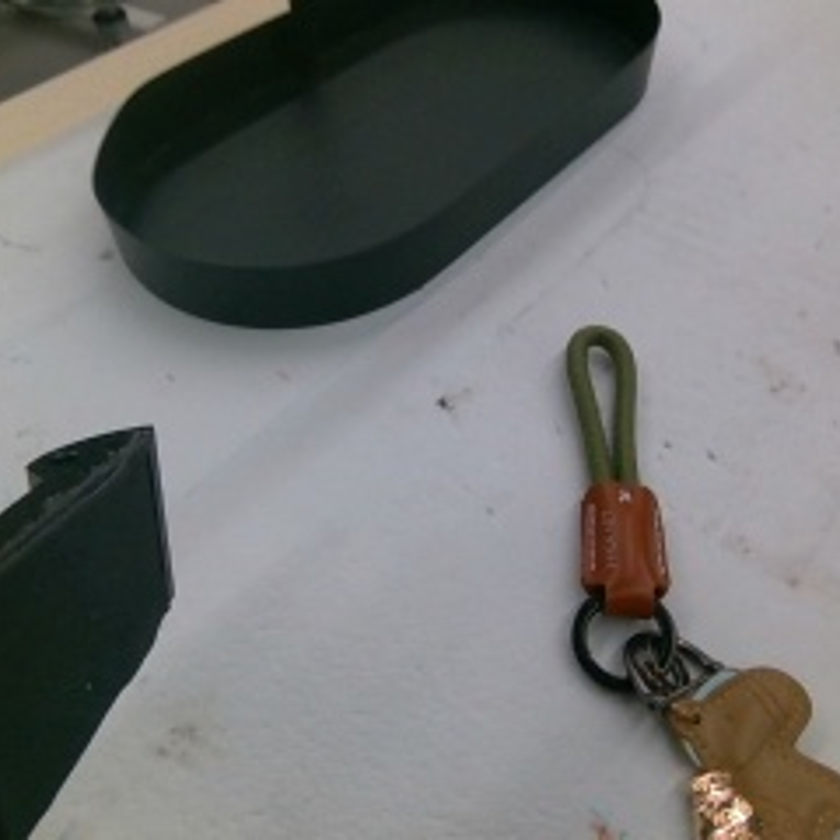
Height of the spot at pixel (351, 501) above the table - 0.000 metres.
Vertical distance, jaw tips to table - 0.108 metres.
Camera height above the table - 0.203 metres.
